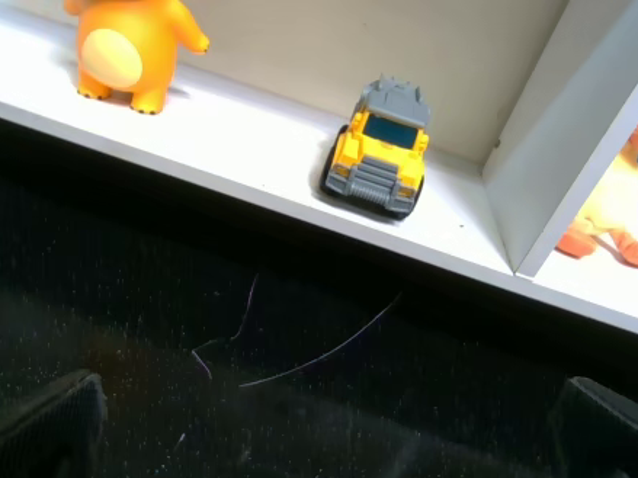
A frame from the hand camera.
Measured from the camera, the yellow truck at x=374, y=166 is 28.3 cm away.
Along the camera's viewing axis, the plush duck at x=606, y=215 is 35.4 cm out.
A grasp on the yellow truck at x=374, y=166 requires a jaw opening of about 5.3 cm.
